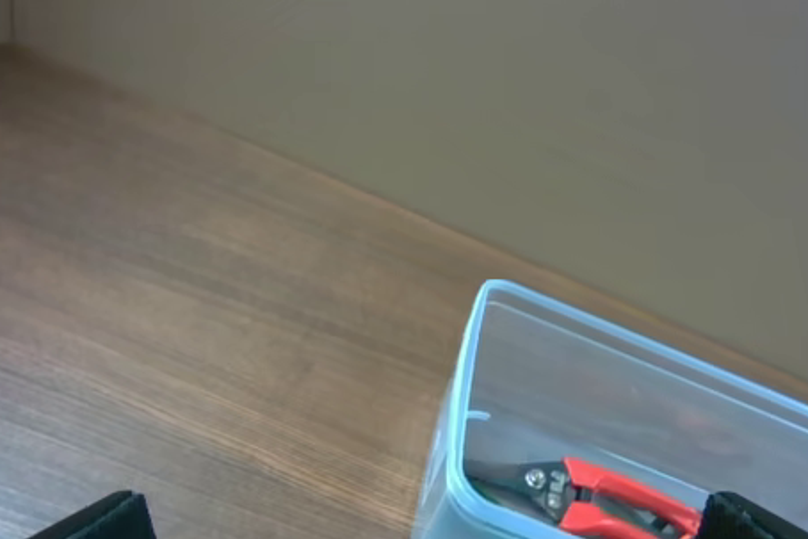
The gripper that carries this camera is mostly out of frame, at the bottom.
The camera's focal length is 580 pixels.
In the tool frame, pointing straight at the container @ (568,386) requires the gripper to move down.
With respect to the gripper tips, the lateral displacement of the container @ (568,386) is 4 in right.
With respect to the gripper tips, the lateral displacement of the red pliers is 5 in right.
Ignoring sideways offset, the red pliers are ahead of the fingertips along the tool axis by 8 in.
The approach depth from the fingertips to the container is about 11 in.
